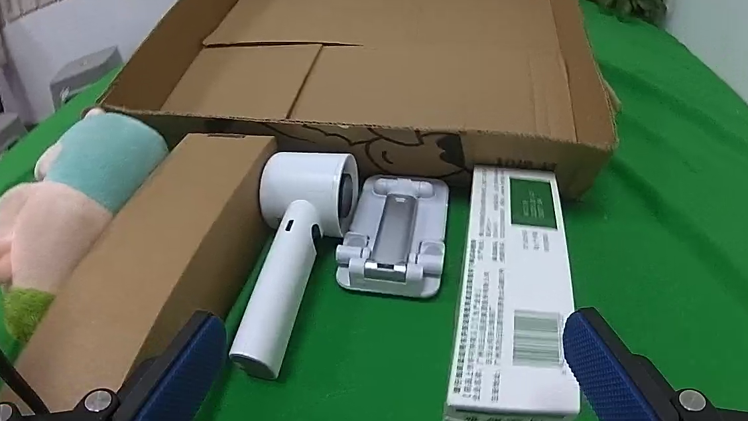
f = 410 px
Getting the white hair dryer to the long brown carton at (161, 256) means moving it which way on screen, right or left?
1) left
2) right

1) left

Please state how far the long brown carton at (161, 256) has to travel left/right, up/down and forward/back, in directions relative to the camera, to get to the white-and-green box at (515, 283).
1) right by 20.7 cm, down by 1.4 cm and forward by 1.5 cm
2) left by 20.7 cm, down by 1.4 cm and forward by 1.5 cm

1) right by 20.7 cm, down by 1.4 cm and forward by 1.5 cm

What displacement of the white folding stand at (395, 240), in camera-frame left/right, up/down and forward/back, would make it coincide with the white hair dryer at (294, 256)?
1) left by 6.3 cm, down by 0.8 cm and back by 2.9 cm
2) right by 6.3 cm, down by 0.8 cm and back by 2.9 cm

1) left by 6.3 cm, down by 0.8 cm and back by 2.9 cm

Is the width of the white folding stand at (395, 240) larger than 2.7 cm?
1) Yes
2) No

1) Yes

